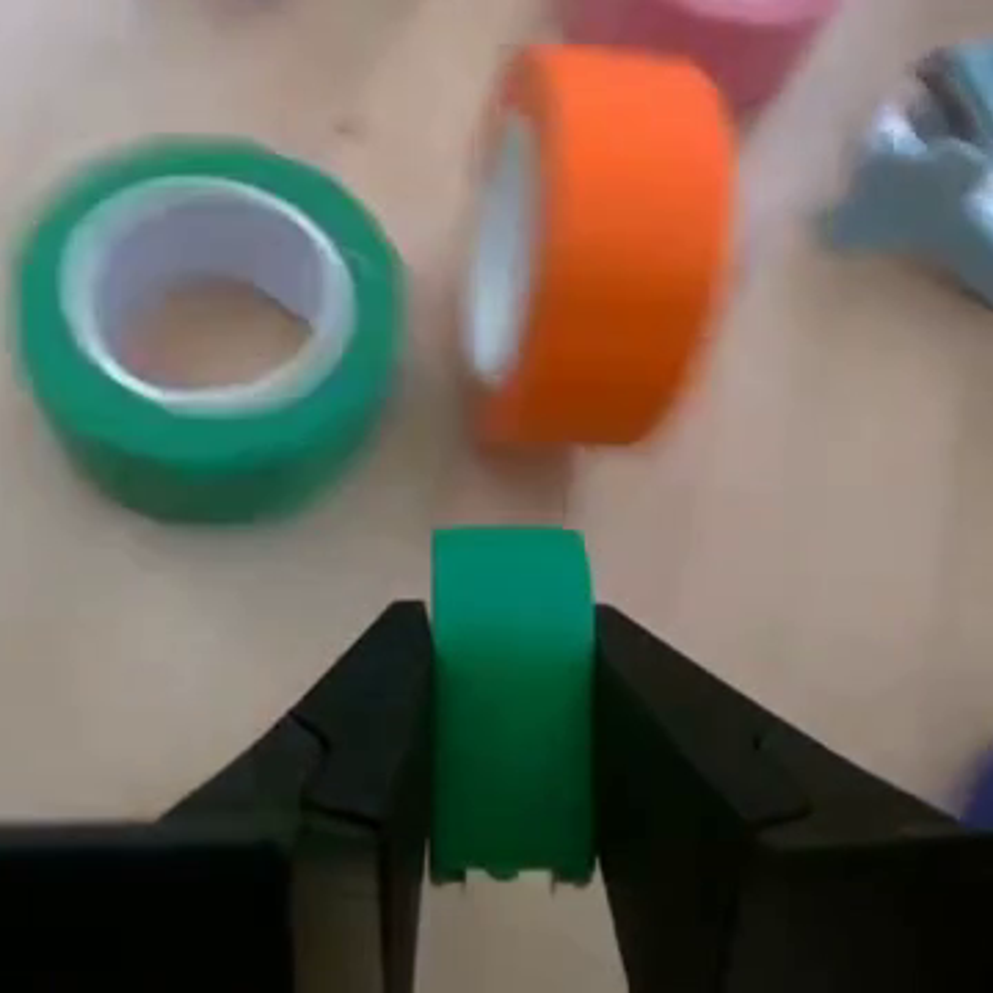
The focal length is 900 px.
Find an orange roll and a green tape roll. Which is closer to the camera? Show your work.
Orange roll: pixel (610, 175), depth ≈ 11.8 cm
Green tape roll: pixel (188, 211), depth ≈ 14.8 cm
Depths: 11.8 < 14.8
Closer: orange roll
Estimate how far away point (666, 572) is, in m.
0.158
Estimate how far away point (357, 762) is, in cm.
6.7
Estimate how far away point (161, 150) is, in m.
0.148
